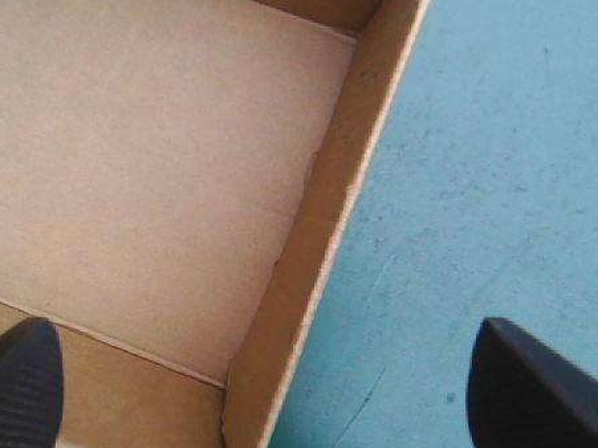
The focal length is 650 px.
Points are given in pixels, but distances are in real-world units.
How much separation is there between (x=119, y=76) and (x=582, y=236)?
232mm

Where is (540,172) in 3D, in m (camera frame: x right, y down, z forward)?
(0.114, -0.025, 0.320)

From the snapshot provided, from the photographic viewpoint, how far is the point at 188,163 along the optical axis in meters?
0.309

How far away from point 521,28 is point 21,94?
245 millimetres

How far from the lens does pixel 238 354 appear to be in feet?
0.981

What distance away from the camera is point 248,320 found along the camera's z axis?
0.997ft

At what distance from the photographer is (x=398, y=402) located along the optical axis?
12.04 inches

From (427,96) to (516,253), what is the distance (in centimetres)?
8.5

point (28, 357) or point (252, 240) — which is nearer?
point (28, 357)

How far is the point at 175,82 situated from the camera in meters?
0.312

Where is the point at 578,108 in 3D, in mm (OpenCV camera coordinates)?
(134, -56, 324)

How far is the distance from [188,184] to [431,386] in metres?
0.145

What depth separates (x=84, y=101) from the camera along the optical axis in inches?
12.15

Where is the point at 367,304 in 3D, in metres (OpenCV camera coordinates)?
(0.032, 0.037, 0.309)

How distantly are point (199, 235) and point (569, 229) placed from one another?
17.3 cm

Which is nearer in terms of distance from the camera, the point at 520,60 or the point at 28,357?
the point at 28,357

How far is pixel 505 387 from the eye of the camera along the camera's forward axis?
11.0cm

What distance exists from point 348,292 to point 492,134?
0.103 metres

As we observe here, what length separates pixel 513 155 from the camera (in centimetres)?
32.0

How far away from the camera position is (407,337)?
0.309 m

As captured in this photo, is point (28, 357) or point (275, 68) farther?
point (275, 68)
